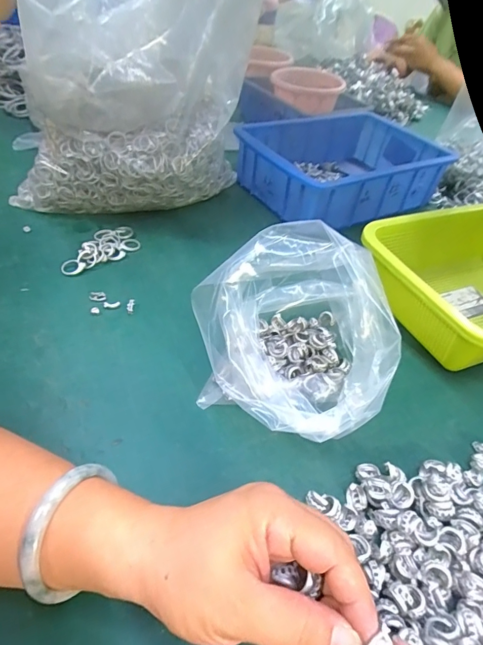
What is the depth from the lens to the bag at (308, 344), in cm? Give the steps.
Edges: (307, 220), (308, 440)
Real span parallel to the image plane: about 17.5 cm
Apparent span = sqrt((308 - 307)^2 + (440 - 220)^2) = 220 px
Focal length: about 400 px
Depth = focal length * real span / apparent span = 400 * 17.5 / 220 = 31.8 cm
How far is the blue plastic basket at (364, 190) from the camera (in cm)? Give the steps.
Edges: (239, 183), (456, 157)
Real span parallel to the image plane: about 34.4 cm
Apparent span = sqrt((456 - 239)^2 + (183 - 157)^2) = 219 px
Depth = focal length * real span / apparent span = 400 * 34.4 / 219 = 62.8 cm
